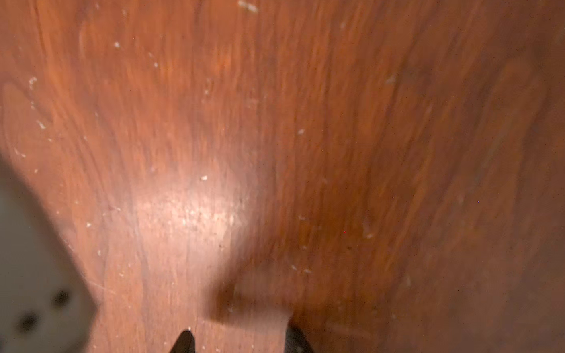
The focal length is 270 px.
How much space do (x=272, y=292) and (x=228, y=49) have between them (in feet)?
0.229

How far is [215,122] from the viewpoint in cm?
7.3

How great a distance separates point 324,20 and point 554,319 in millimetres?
87

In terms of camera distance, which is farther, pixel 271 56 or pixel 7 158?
pixel 7 158

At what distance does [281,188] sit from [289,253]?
0.020m

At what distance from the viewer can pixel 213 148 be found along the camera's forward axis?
0.248 ft

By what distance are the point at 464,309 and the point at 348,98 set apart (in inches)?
2.43

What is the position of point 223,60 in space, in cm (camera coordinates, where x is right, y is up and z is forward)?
(-1.5, 2.7, 6.8)

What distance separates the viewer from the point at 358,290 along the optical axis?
83 millimetres

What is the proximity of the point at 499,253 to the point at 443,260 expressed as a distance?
1.1 centimetres

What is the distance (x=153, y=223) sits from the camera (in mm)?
88

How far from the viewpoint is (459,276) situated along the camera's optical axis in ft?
0.252

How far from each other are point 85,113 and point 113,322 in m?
0.088

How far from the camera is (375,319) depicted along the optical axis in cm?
8.5

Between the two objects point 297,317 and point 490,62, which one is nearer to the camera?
point 490,62

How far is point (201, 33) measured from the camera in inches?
2.62

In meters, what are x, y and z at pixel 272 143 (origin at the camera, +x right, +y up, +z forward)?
(-0.003, 0.008, 0.073)

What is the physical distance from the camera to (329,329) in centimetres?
9.0

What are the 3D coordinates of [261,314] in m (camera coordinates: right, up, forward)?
(-0.008, -0.045, 0.093)

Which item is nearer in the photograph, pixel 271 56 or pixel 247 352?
pixel 271 56

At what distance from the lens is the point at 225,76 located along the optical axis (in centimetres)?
6.9
